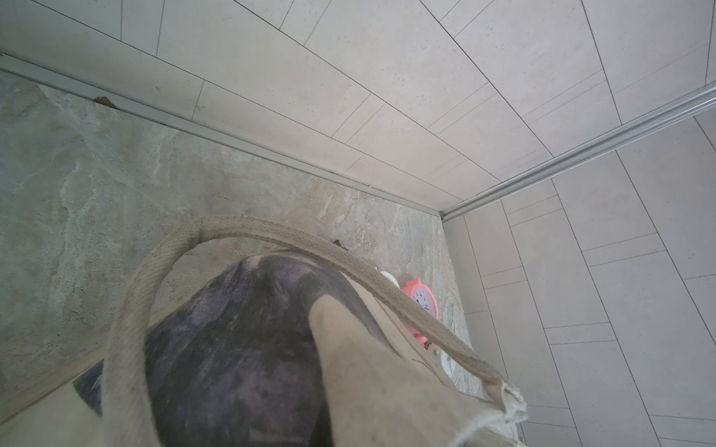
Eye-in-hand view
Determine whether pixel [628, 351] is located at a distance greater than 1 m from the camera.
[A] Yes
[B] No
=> [B]
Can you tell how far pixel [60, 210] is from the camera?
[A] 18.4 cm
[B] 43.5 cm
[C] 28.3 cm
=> [C]
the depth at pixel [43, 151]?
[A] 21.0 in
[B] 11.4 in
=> [B]
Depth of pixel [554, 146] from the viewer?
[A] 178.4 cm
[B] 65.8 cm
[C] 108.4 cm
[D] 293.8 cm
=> [B]
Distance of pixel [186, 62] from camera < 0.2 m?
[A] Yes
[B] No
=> [B]
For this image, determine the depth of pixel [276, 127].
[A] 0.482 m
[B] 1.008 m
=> [A]
